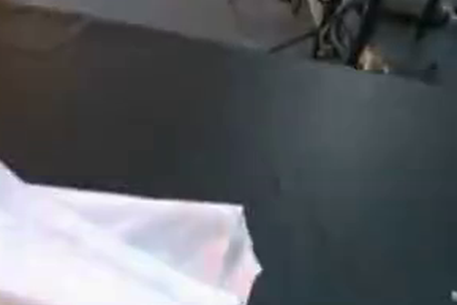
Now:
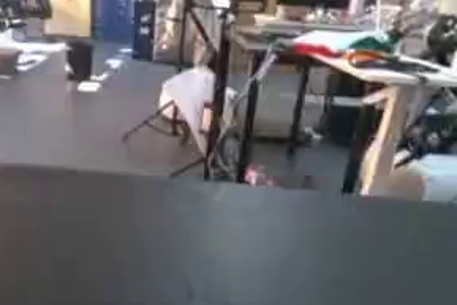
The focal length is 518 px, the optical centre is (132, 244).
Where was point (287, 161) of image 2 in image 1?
[413, 45]
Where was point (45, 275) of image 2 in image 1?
[122, 148]
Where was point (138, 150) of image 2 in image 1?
[244, 16]
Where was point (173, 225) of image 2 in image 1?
[267, 108]
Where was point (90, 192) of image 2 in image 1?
[183, 60]
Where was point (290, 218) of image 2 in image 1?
[404, 117]
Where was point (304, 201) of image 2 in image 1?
[426, 98]
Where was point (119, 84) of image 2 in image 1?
out of view
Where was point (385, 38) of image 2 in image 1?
out of view
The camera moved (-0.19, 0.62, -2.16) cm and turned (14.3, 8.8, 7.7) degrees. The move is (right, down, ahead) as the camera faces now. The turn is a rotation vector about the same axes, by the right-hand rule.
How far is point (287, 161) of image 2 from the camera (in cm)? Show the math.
Match in image 1: (413, 45)
Lens distortion: too large to triangulate
Depth by eye ≈ 332.7 cm
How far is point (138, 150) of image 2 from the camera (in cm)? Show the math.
Match in image 1: (244, 16)
Lens distortion: small
With the camera's turn undone = (244, 16) rotated by (-14.3, -8.8, -7.7) degrees = (137, 154)
Shift in y = 154 − 150 = 4 px, too small to triangulate
Depth by eye ≈ 329.6 cm
